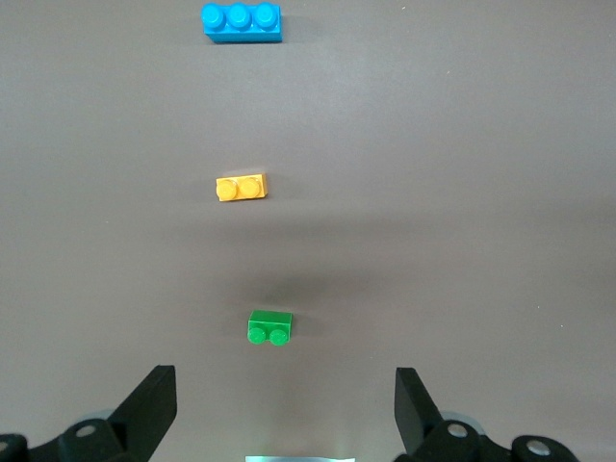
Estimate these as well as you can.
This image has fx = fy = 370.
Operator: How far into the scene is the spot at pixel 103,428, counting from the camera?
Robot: 4.1 in
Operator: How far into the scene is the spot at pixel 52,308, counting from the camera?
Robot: 23.4 in
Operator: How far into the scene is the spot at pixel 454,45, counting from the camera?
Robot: 19.3 in
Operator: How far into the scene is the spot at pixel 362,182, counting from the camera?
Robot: 21.2 in
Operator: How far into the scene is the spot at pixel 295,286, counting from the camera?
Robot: 22.9 in
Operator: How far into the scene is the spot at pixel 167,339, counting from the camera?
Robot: 23.9 in
